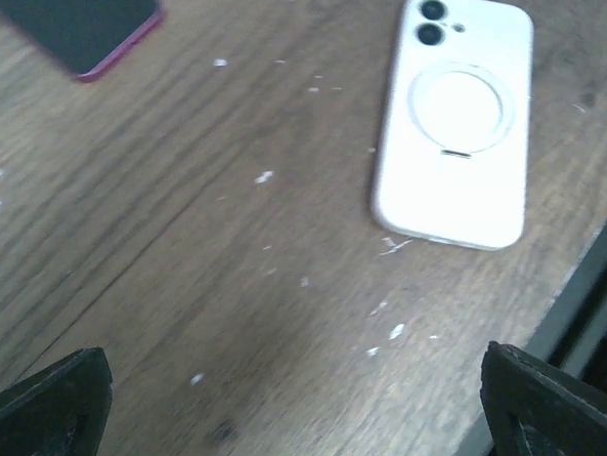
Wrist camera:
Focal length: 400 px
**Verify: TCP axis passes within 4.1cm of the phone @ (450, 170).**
No

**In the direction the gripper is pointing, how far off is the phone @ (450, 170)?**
12.9cm

